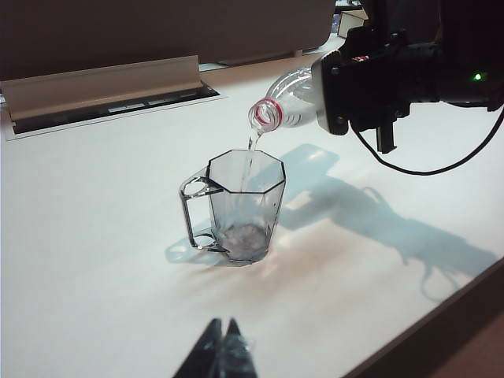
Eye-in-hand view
Input: How far must the fingertips go to be at the mug at x=245, y=201?
Output: That's about 241 mm.
